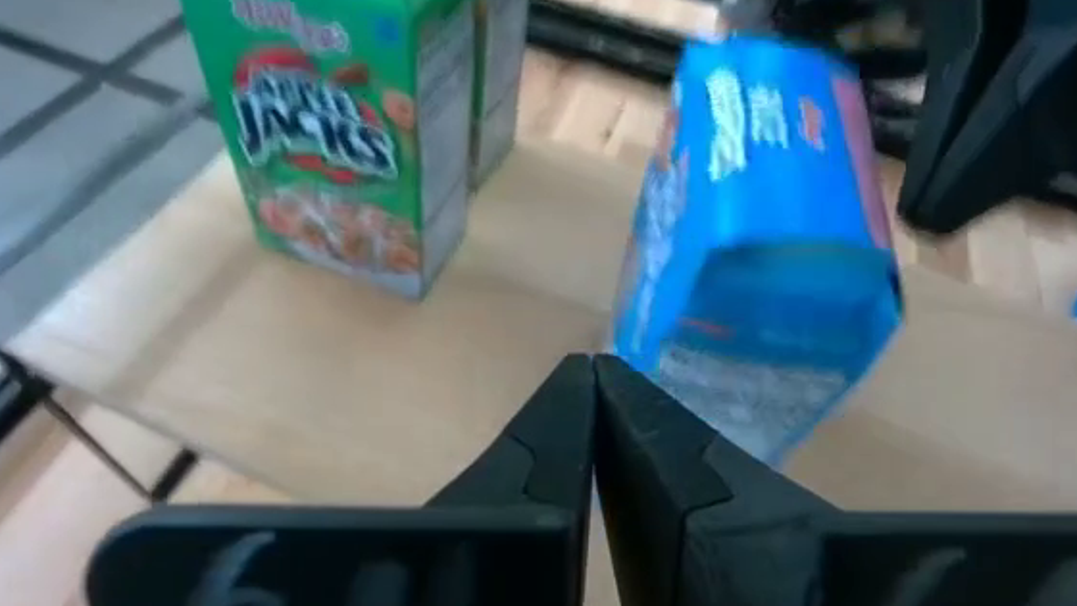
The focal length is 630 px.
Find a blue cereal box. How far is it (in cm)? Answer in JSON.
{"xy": [756, 306], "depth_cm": 11.0}
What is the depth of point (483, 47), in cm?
22.1
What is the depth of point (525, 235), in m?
0.268
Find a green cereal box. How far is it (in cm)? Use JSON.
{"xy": [329, 8], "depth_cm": 15.5}
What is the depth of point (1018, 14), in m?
0.173
